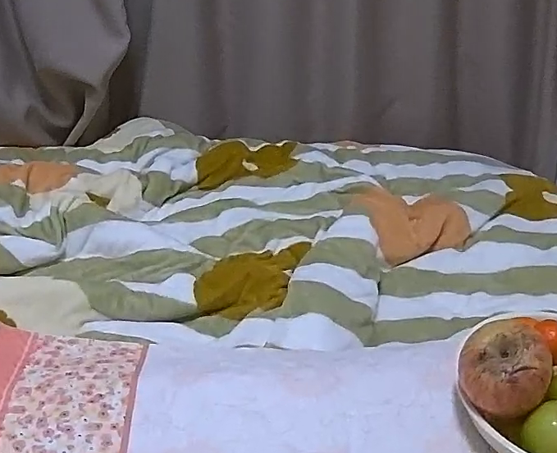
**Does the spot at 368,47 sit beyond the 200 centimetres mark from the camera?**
no

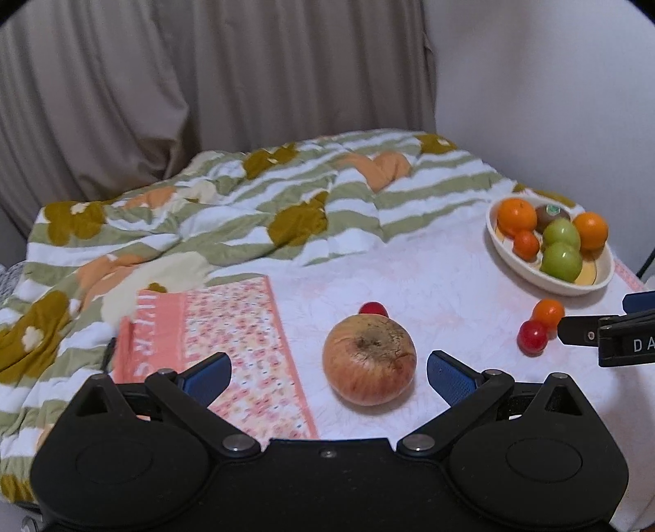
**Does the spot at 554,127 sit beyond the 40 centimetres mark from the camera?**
yes

